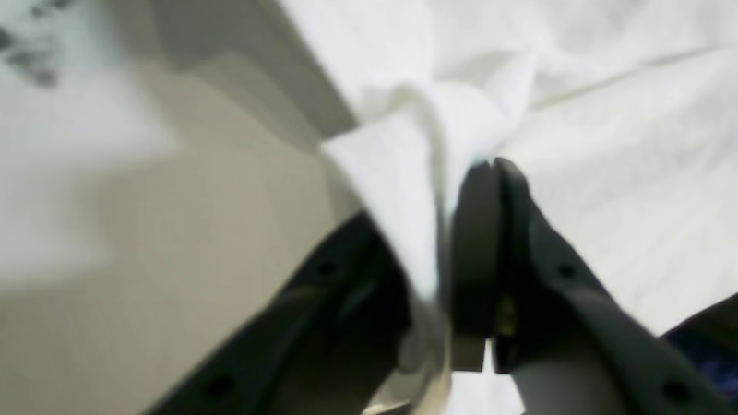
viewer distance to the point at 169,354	0.114 m.
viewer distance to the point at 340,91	0.107 m.
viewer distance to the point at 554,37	0.125 m.
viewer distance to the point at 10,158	0.103 m.
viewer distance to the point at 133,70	0.102 m.
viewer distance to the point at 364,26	0.109 m.
